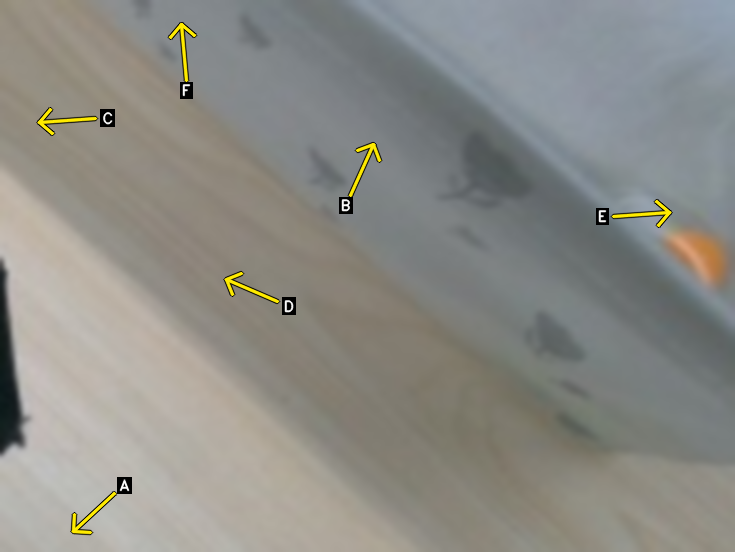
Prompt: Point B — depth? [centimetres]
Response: about 22.2cm

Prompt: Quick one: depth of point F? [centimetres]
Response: about 27.2cm

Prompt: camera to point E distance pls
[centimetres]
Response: about 36.9cm

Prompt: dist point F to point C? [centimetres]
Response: about 13.5cm

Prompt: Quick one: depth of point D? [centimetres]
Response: about 36.1cm

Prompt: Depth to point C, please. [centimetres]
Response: about 37.1cm

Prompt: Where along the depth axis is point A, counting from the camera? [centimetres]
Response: about 34.2cm

